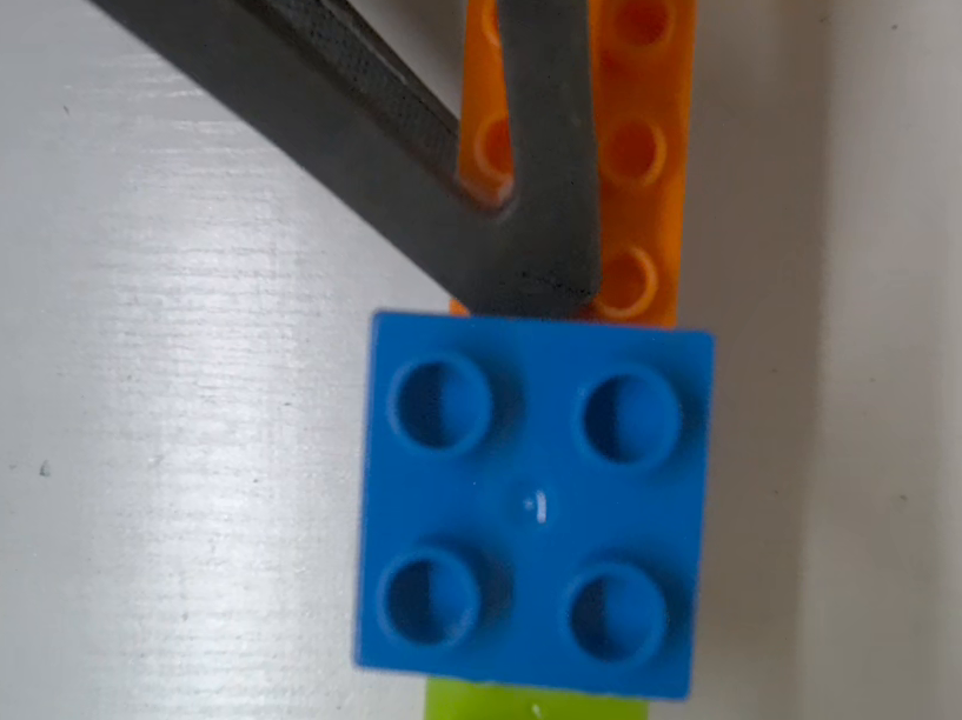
(1) gripper aperture needed for the blue brick @ x=537, y=426 in centimetres? Number only.
Solution: 3.3
(2) Tell me the distance from the viewpoint to the blue brick @ x=537, y=426. I need it in centimetres. Number only.
Solution: 7.7
